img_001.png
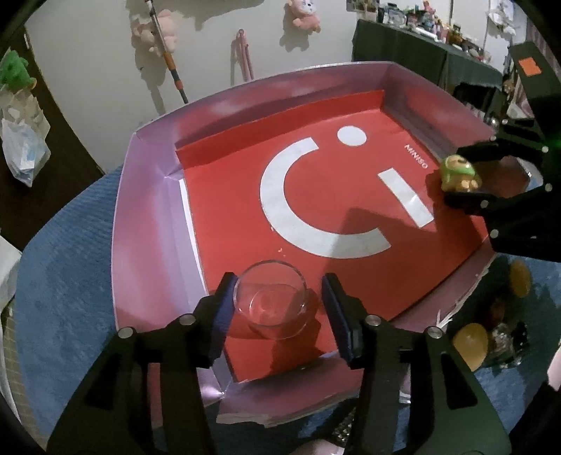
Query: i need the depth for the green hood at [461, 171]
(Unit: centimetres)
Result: 13.3
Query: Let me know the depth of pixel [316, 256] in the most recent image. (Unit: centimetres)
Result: 15.1
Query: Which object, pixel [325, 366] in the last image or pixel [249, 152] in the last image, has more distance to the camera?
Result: pixel [249, 152] in the last image
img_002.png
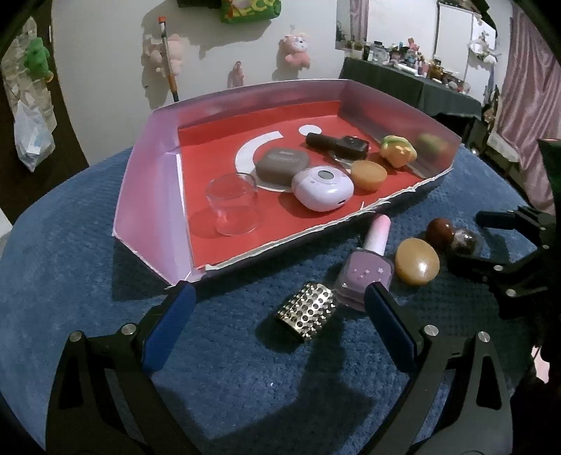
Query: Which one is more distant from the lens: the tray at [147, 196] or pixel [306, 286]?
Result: tray at [147, 196]
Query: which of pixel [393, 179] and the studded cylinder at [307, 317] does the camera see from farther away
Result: pixel [393, 179]
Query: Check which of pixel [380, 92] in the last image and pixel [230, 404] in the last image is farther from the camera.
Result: pixel [380, 92] in the last image
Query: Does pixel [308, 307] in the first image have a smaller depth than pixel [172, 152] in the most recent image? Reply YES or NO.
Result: YES
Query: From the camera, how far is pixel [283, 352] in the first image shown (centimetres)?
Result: 11.7
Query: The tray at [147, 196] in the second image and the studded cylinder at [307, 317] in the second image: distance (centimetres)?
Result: 14.2
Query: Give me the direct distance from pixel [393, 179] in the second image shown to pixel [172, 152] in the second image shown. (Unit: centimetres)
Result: 28.2
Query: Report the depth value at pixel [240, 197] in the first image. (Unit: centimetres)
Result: 18.5
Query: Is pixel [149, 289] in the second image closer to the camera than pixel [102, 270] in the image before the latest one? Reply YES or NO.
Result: YES
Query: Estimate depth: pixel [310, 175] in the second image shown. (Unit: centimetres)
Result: 17.5
